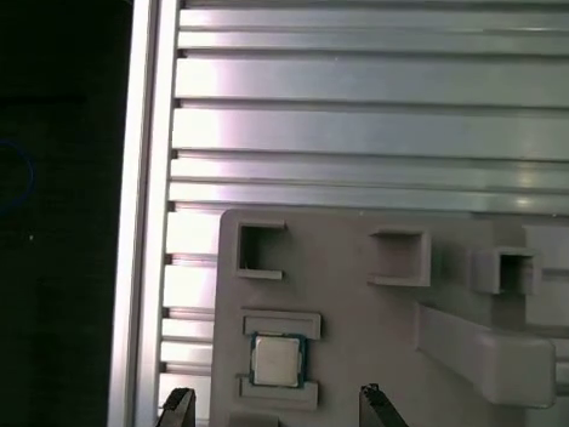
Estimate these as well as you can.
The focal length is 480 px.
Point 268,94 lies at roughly 37 centimeters from the camera.
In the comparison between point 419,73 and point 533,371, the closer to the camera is point 533,371.
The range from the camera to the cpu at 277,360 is 33 centimeters.
